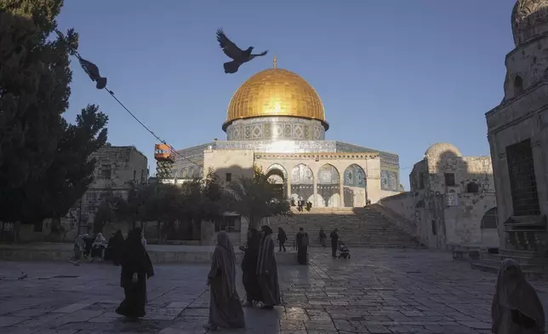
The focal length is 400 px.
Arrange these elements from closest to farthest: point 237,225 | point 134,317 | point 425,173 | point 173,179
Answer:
point 134,317 → point 425,173 → point 237,225 → point 173,179

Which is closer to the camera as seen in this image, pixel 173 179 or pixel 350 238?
pixel 350 238

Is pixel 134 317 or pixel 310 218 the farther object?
pixel 310 218

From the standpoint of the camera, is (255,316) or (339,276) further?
(339,276)

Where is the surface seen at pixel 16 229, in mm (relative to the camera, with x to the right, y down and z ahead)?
(-12128, 2947, 19047)

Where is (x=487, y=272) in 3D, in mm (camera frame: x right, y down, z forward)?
(5615, 2768, 10648)

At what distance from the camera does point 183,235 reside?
22531 millimetres

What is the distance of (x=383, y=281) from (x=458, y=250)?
703cm

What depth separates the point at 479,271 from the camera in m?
10.9

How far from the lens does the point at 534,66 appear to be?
1123cm

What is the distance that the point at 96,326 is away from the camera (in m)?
4.38

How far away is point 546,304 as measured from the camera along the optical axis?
600cm

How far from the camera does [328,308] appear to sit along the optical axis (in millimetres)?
5609

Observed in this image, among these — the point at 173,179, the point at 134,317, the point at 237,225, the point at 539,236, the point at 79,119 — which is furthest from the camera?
the point at 173,179

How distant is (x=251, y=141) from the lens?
39.0m

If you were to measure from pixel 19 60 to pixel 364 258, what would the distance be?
12062mm

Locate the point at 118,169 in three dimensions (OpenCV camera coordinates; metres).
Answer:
(-9.45, 0.13, 24.59)

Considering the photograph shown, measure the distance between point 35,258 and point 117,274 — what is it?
4907mm

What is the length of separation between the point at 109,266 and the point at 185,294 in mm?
6003

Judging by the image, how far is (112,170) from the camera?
2447 cm

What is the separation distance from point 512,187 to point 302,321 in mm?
8439

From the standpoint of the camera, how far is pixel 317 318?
499cm

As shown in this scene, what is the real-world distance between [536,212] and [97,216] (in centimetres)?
1938
